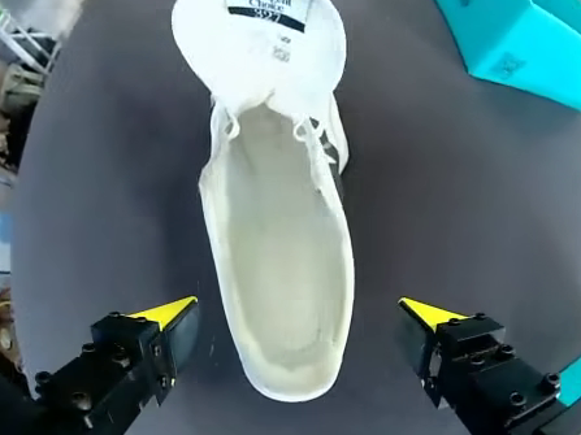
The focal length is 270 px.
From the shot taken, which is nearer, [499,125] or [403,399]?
[403,399]

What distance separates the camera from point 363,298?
224 millimetres

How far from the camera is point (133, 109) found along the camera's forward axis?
0.26 meters

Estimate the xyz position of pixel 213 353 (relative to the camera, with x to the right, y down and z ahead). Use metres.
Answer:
(-0.070, 0.125, 0.221)

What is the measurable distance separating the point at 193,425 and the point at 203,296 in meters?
0.15

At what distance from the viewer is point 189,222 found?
0.781 ft

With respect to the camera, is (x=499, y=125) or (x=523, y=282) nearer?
(x=523, y=282)

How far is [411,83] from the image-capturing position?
0.823ft

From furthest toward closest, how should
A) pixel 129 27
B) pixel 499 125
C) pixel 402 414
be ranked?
pixel 129 27
pixel 499 125
pixel 402 414

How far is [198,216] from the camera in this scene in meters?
0.24

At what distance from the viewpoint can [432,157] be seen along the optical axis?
0.783 ft

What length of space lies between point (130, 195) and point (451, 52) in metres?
0.41

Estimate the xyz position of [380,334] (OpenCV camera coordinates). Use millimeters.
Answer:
(79, 105, 219)

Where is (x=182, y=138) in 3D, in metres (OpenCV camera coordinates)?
(-0.108, -0.078, 0.250)

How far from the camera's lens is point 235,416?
211mm

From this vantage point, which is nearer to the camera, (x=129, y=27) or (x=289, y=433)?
(x=289, y=433)

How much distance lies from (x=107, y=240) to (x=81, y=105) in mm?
197

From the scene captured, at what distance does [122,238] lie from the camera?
0.781 feet

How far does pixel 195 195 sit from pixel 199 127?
0.226 ft

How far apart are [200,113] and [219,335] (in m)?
0.21

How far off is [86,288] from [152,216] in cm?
12.2

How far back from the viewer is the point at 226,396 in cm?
21.4

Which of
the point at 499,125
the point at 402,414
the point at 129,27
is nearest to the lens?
the point at 402,414
